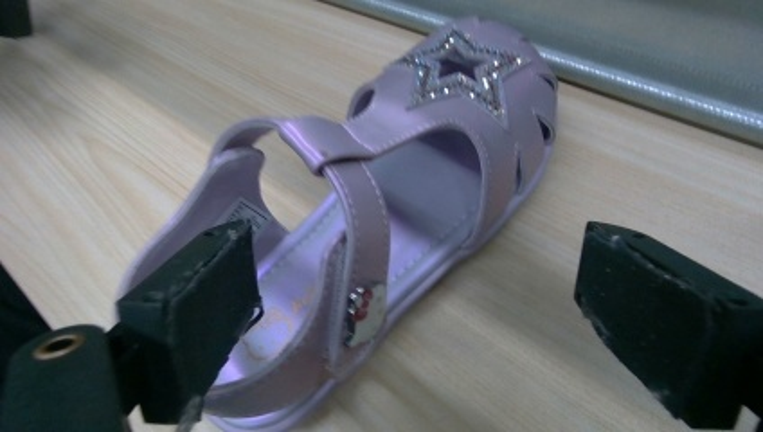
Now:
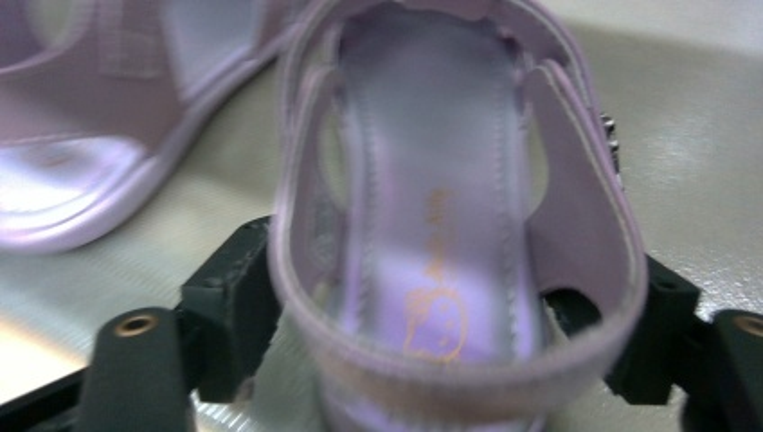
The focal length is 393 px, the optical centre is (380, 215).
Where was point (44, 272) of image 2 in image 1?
out of view
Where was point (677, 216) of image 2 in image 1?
out of view
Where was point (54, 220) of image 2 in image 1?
out of view
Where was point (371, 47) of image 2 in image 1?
out of view
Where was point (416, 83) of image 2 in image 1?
out of view
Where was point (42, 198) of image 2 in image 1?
out of view
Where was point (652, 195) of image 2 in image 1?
out of view
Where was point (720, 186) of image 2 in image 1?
out of view
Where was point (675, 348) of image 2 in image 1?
on the gripper
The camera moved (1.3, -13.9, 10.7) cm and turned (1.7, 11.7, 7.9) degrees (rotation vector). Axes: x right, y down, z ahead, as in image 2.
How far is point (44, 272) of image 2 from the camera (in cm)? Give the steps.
Match in image 1: out of view, so can't triangulate
Depth ≈ 11.4 cm
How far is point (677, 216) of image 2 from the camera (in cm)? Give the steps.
Match in image 1: out of view, so can't triangulate
Depth ≈ 11.8 cm
